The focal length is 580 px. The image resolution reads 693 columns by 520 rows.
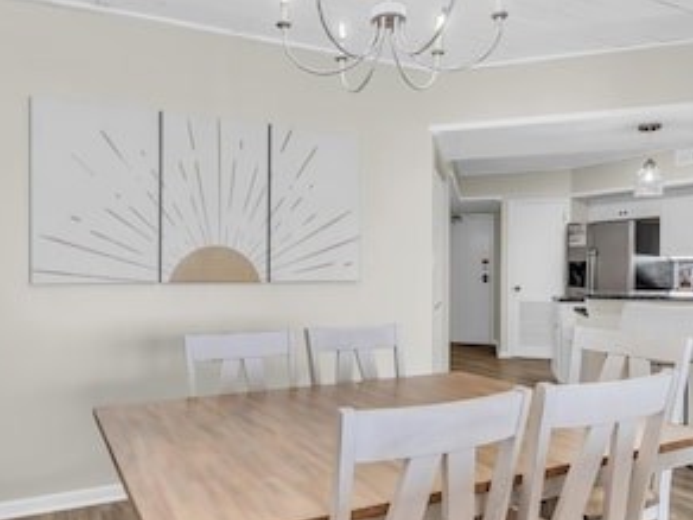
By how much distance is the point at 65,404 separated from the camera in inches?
103

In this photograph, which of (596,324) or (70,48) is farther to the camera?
(596,324)

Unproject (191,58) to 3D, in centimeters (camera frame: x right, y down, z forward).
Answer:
(-82, -104, 296)

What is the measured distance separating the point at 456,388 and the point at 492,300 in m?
6.16

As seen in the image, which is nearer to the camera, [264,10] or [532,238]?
[264,10]

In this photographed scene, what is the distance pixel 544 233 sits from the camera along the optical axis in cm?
718

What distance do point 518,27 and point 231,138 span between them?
5.28 ft

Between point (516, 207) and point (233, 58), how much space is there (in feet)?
16.2

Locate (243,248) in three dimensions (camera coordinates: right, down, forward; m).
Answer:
(-0.57, -0.06, 3.07)

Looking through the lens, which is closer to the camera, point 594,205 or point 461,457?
point 461,457

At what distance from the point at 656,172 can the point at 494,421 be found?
17.8 feet

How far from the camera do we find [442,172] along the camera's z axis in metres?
5.10

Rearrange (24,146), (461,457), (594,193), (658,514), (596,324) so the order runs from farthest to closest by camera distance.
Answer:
(594,193), (596,324), (24,146), (658,514), (461,457)

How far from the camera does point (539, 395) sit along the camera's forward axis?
1.31 metres

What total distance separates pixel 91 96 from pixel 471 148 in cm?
275

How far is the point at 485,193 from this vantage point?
740cm

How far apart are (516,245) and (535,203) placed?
544mm

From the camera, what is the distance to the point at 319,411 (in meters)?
1.86

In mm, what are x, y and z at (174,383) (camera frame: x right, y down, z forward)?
(-898, 634, 2870)

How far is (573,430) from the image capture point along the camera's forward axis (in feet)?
5.62

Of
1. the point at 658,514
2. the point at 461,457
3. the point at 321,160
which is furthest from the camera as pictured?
the point at 321,160

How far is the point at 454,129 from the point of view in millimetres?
3709

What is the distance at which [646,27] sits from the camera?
10.8ft
